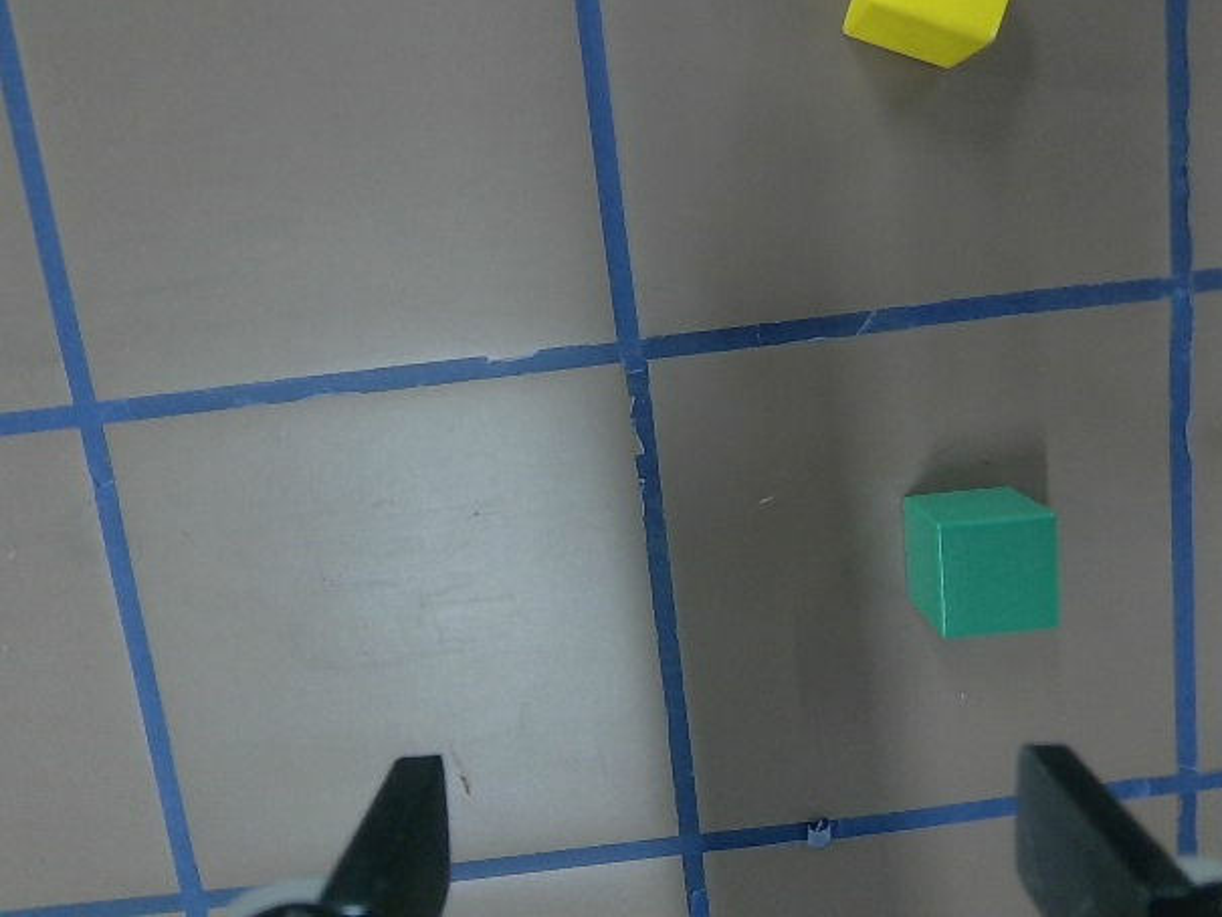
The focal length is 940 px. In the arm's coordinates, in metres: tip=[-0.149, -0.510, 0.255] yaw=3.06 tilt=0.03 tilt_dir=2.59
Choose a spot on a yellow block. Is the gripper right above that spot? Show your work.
Yellow block: at (930, 1)
Where the gripper would land: (668, 490)
Gap right in the image ≈ 0.097 m
Gap up in the image ≈ 0.191 m
Image right, in the arm's axes = (cos(yaw), sin(yaw)) = (cos(3.06), sin(3.06)) = (-0.997, 0.082)
Image up, in the arm's axes = (-sin(yaw), cos(yaw)) = (-0.082, -0.997)
Move = gap right × image right + gap up × image up = 0.097 × (-0.997, 0.082) + 0.191 × (-0.082, -0.997) = (-0.112, -0.182) m
New position = tip + move = (-0.149, -0.510) + (-0.112, -0.182) = (-0.261, -0.692) m
Length of the move = √((-0.112)² + (-0.182)²) = 0.214 m
Lined up (within 0.02 m)? 0.214 ≥ 0.02, so no
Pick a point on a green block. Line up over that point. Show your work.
Green block: at (980, 562)
Where the gripper would land: (668, 490)
Gap right in the image ≈ 0.123 m
Gap up in the image ≈ -0.023 m
Image right, in the arm's axes = (cos(yaw), sin(yaw)) = (cos(3.06), sin(3.06)) = (-0.997, 0.082)
Image up, in the arm's axes = (-sin(yaw), cos(yaw)) = (-0.082, -0.997)
Move = gap right × image right + gap up × image up = 0.123 × (-0.997, 0.082) + (-0.023) × (-0.082, -0.997) = (-0.121, 0.033) m
New position = tip + move = (-0.149, -0.510) + (-0.121, 0.033) = (-0.270, -0.477) m
Length of the move = √((-0.121)² + 0.033²) = 0.125 m
Lined up to begin with (within 0.02 m)? 0.125 ≥ 0.02, so no
